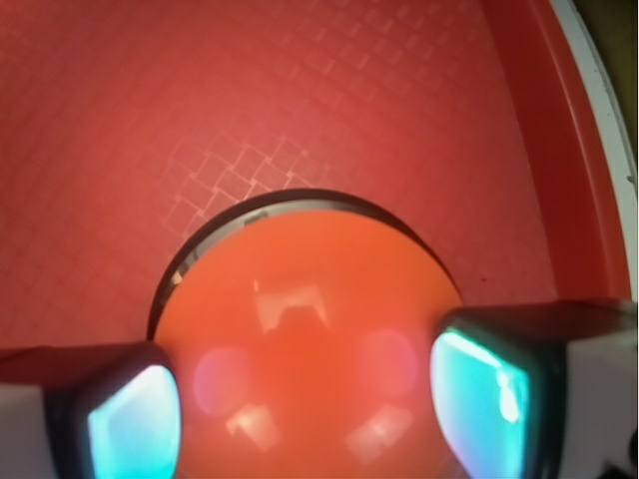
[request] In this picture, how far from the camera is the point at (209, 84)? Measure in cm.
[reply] 10.5 cm.
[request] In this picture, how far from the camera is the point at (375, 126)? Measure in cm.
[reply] 10.9 cm.
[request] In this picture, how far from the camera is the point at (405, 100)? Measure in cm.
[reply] 11.0 cm.
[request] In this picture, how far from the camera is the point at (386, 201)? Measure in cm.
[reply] 10.8 cm.
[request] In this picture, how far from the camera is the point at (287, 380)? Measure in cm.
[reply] 7.4 cm.
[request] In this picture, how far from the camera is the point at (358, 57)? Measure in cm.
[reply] 11.0 cm.
